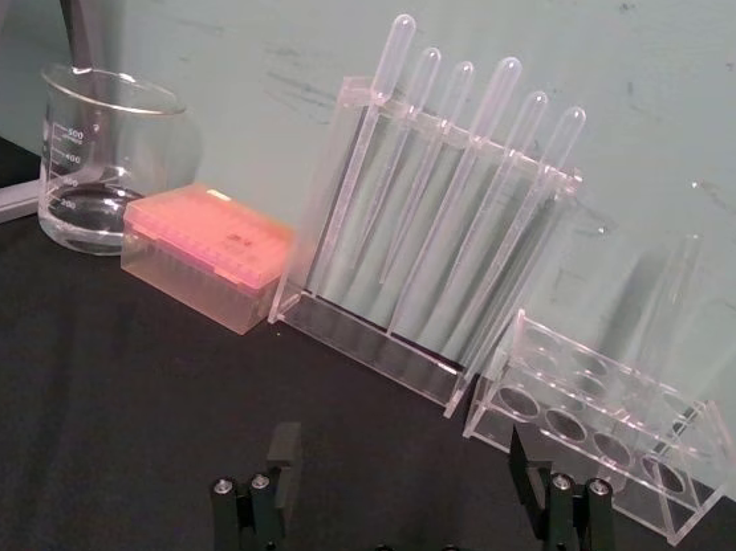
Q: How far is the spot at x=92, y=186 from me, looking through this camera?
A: Around 36.8 centimeters.
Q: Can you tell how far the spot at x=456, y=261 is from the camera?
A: Around 39.7 centimeters.
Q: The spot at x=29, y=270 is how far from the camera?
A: Around 35.6 centimeters.
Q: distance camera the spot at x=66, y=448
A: Around 25.6 centimeters.
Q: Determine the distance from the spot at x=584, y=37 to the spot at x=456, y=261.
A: Around 17.2 centimeters.
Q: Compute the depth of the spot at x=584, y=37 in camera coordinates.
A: Around 32.3 centimeters.
